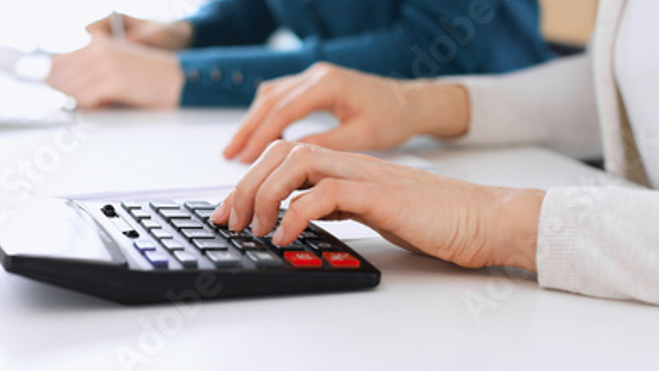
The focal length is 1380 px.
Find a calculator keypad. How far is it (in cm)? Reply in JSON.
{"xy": [226, 244], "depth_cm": 64.9}
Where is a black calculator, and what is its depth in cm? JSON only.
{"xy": [156, 251], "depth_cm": 63.0}
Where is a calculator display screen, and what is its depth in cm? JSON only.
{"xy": [49, 231], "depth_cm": 63.2}
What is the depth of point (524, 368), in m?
0.567
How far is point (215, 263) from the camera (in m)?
0.625
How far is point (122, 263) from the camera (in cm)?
60.7
